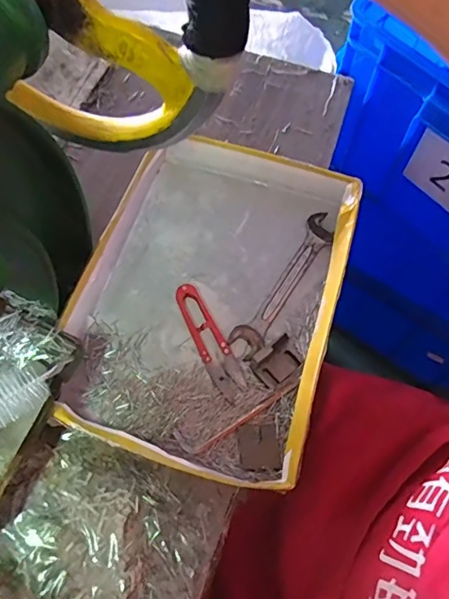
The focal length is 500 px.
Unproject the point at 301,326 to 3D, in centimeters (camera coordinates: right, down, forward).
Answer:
(7.1, 2.5, 46.1)

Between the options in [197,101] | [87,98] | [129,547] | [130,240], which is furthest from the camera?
[87,98]

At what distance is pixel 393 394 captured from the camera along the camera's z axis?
53.5 centimetres

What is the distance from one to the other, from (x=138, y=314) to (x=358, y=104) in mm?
432

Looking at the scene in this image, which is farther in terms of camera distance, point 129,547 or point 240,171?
point 240,171

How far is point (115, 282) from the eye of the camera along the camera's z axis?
0.469 m

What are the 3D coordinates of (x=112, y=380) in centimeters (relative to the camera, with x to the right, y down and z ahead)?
(-9.7, 7.0, 42.4)

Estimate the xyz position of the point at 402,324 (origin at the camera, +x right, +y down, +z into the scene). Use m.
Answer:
(0.373, 0.053, 1.047)

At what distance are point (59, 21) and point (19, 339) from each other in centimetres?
21.7

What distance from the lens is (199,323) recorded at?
1.481ft

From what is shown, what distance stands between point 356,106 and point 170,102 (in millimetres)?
413

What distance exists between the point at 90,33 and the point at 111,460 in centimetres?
31.3

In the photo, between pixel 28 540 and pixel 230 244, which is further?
pixel 230 244

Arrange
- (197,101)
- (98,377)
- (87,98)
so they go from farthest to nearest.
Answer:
1. (87,98)
2. (98,377)
3. (197,101)

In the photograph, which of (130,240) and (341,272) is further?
(130,240)

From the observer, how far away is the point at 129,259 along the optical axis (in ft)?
1.586

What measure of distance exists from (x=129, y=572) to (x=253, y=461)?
122mm

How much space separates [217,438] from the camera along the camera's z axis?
40.6 cm

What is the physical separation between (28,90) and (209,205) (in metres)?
0.194

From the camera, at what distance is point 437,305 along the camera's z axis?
929 mm

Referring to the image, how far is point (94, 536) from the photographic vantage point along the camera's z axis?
1.210 feet

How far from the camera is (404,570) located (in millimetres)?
337

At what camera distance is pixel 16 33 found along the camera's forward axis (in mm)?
273
